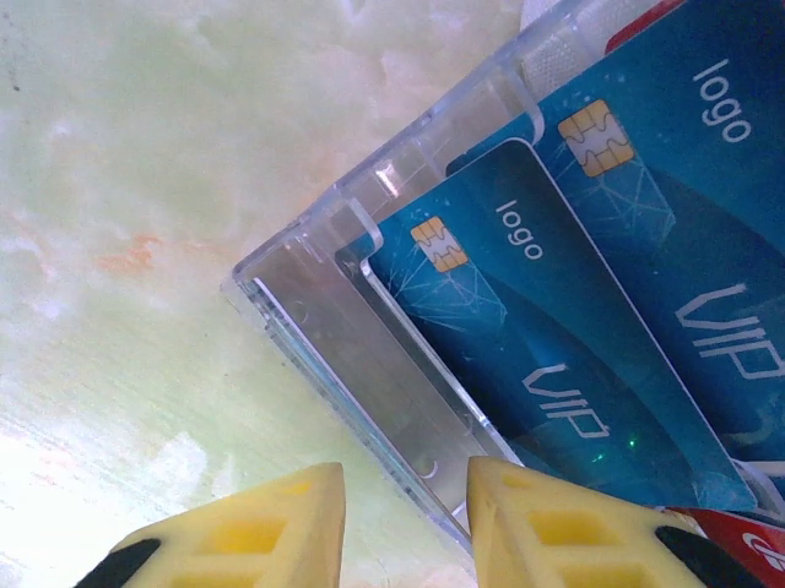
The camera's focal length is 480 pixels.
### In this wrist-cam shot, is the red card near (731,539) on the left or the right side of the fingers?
right

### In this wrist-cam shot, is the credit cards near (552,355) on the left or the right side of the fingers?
right

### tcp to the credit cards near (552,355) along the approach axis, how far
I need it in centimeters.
1.3 cm

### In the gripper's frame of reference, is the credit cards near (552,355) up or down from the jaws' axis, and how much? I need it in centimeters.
up: 2.1 cm

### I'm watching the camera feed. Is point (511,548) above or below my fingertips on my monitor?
below

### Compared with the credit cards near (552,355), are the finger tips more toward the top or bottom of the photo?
bottom

